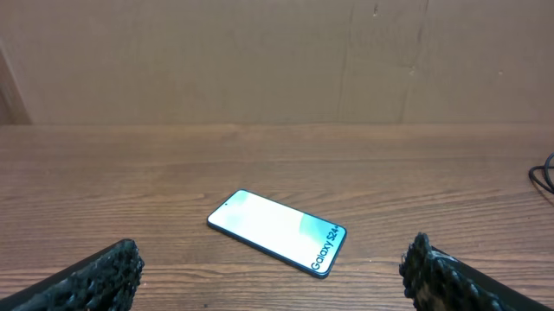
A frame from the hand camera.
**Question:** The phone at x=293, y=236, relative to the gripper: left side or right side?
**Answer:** My answer: right.

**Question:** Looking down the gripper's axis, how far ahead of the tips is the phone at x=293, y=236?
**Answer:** Approx. 17.7 centimeters.

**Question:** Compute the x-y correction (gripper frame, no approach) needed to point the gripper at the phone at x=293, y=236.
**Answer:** Go 1.8 centimeters to the right and 15.1 centimeters down.

